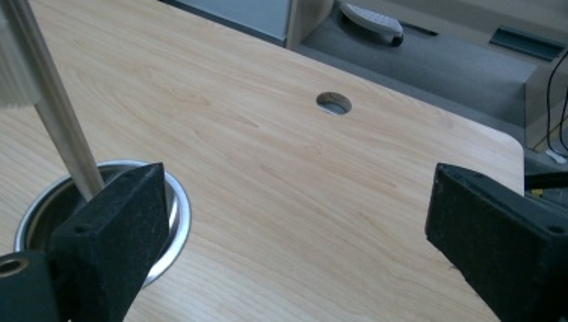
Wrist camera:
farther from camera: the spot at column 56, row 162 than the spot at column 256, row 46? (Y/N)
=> N
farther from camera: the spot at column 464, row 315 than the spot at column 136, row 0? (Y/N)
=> N
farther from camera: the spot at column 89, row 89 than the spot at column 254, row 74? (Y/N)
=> N
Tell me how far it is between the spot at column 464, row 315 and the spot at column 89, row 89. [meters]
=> 0.479
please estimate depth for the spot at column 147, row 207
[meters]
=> 0.084
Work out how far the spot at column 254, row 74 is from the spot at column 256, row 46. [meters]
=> 0.082
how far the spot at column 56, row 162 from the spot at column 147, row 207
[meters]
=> 0.320
